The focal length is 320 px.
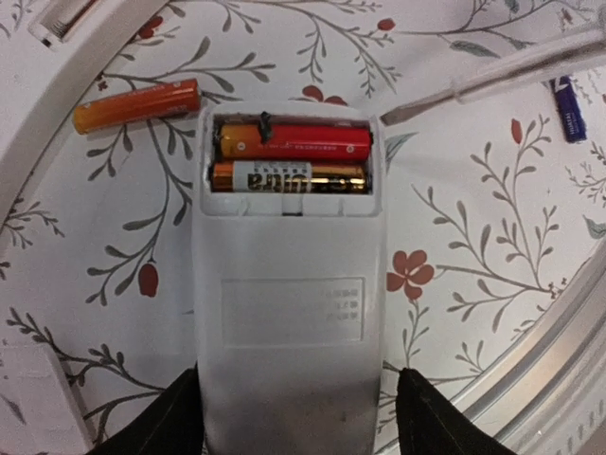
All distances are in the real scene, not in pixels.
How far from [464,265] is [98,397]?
14.3 centimetres

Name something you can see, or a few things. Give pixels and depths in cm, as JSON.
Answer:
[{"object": "red-orange battery", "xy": [293, 138], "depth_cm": 8.7}, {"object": "grey-white remote control", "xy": [288, 322], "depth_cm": 8.0}, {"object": "loose orange battery", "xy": [137, 105], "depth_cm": 8.6}, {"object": "black-and-gold battery", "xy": [288, 177], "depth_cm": 8.6}]

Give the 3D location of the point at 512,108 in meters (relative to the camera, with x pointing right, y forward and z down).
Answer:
(0.092, 0.114, -0.050)

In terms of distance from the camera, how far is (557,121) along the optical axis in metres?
0.118

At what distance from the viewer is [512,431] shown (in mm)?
111

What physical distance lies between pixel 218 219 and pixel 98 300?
0.179ft

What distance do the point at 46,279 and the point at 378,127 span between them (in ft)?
0.401

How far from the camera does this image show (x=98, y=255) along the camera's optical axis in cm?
9.2

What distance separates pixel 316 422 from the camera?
0.079 m

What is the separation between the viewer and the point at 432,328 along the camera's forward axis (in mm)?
106

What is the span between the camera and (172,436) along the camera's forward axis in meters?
0.066

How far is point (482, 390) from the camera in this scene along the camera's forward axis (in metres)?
0.110

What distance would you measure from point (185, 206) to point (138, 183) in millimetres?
18

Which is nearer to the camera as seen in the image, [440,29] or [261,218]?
[261,218]

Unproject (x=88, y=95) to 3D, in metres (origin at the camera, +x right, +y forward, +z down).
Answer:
(-0.075, 0.091, -0.045)

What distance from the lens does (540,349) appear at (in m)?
0.114

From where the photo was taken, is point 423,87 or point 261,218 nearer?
point 261,218
